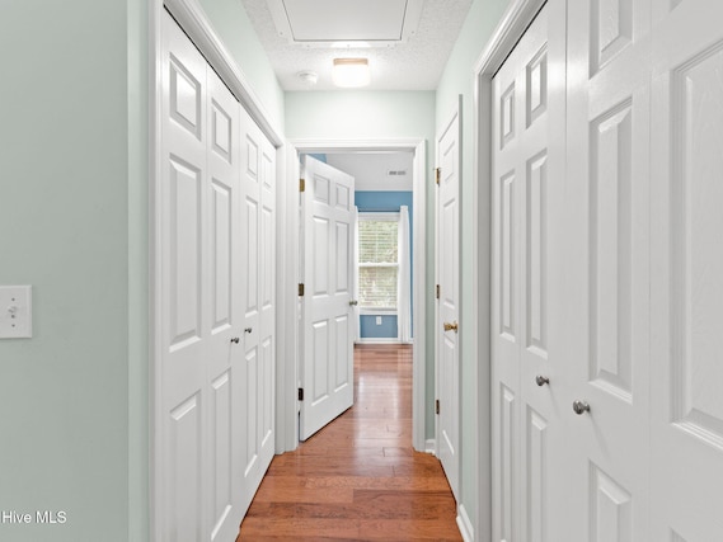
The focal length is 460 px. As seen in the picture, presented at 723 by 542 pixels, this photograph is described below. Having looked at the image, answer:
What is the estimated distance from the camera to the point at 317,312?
3337mm

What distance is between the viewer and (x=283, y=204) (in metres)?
2.97

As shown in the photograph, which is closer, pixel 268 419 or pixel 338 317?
pixel 268 419

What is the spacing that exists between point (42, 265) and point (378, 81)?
2382mm

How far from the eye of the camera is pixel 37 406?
3.55 ft

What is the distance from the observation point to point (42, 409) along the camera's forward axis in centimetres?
108

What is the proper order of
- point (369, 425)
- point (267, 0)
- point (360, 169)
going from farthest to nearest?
point (360, 169), point (369, 425), point (267, 0)

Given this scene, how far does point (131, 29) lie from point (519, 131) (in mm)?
1166

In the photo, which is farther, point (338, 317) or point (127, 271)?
point (338, 317)

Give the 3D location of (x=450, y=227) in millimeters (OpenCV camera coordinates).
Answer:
(489, -237, 2526)

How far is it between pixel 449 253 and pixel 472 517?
4.27ft

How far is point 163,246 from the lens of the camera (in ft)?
4.15

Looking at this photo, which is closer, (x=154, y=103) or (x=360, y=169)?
(x=154, y=103)

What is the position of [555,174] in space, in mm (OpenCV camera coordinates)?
(508, -252, 1204)

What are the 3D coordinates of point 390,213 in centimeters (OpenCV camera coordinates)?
(46, -89, 718)

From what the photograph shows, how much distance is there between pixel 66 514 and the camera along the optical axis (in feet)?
3.59

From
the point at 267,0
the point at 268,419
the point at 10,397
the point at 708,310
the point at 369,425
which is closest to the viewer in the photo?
the point at 708,310

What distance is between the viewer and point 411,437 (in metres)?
3.28

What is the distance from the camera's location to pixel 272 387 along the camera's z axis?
2.89 meters

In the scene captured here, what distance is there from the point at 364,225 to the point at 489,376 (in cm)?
553

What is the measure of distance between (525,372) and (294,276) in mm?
1873

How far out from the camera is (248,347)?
2268 mm

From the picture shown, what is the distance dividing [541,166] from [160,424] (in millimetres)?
1284
